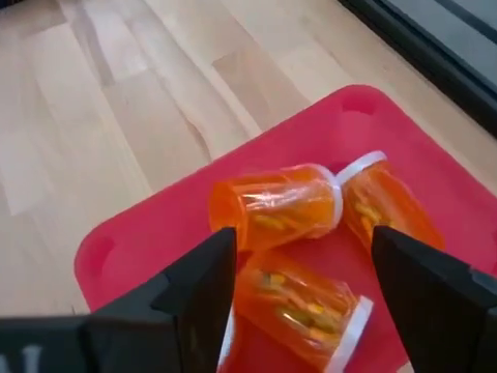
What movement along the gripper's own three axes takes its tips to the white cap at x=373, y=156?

1.8 inches to the right; 0.1 inches up; 4.0 inches forward

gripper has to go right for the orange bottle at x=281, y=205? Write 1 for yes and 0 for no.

0

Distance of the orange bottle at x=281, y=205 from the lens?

7.0 inches

